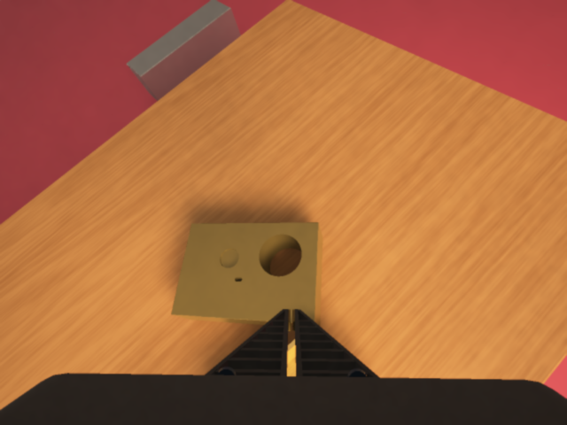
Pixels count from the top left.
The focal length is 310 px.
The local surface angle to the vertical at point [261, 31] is 90°.
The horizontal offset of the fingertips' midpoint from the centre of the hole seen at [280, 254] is 9.7 centimeters.
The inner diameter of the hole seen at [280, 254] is 5.0 centimeters.
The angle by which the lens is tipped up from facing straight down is 28°.
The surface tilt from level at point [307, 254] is 0°.
